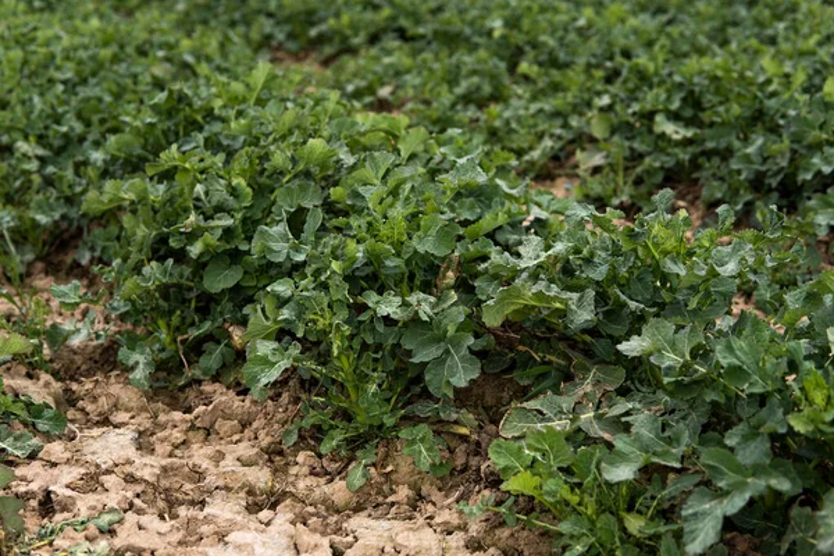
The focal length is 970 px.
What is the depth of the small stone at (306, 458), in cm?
314.5
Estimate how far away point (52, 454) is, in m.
3.064
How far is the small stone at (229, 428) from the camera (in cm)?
331.6
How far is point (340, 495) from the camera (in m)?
3.006
